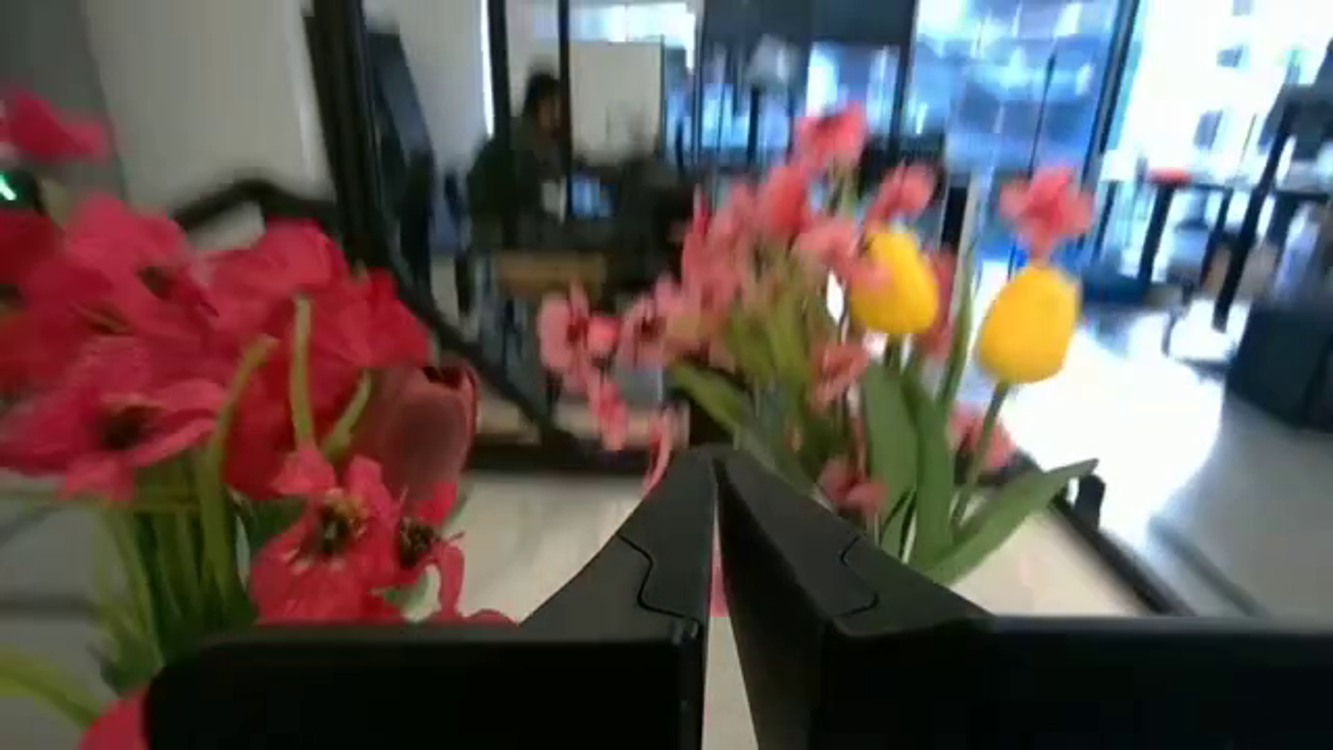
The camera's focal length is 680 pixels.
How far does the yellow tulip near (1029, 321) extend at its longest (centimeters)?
4.4
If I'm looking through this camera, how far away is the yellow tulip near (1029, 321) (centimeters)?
24.6
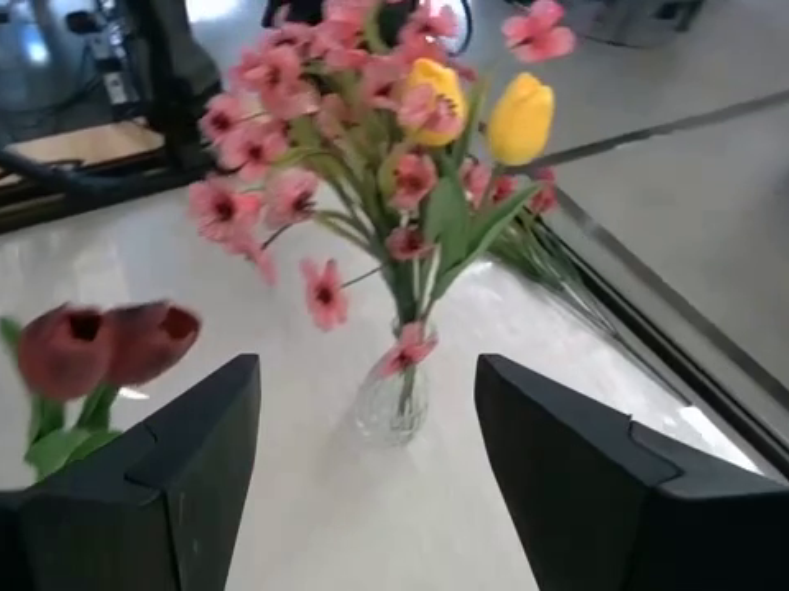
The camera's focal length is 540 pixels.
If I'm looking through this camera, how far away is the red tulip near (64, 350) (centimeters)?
18.0
